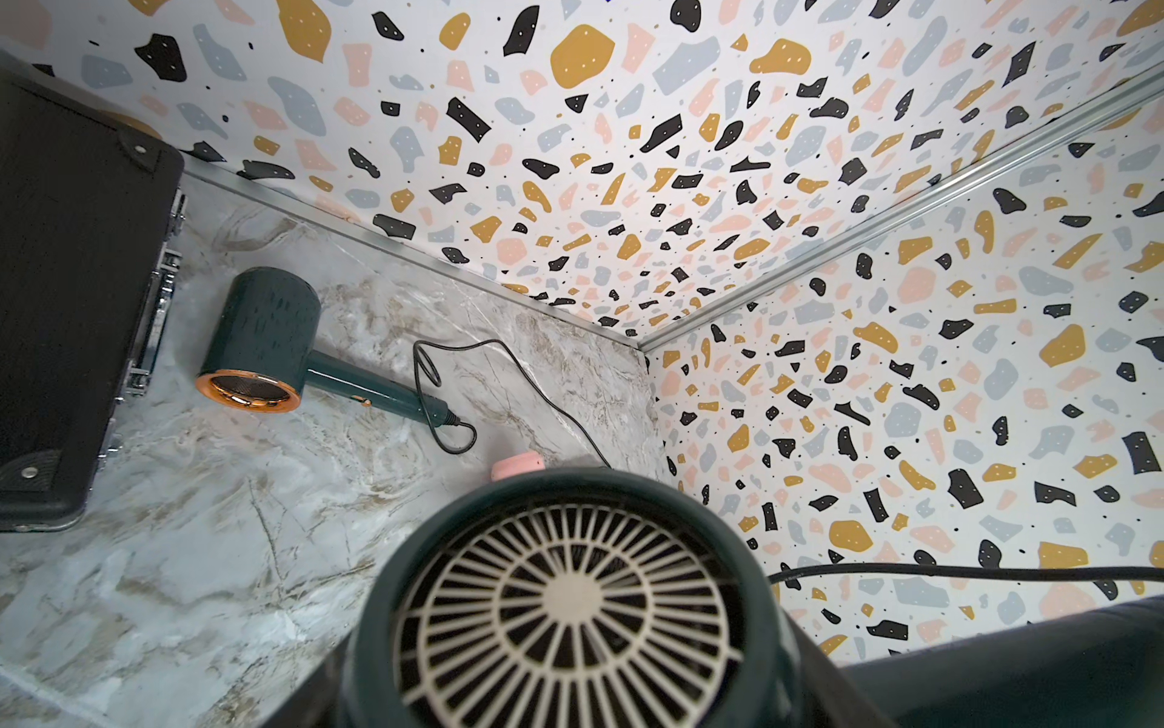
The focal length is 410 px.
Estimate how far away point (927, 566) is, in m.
0.69
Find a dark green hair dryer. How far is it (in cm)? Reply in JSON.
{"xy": [260, 365], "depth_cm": 34.1}
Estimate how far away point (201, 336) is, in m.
0.38
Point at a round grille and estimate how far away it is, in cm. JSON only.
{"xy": [571, 617], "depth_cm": 7.2}
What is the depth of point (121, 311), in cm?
29.7
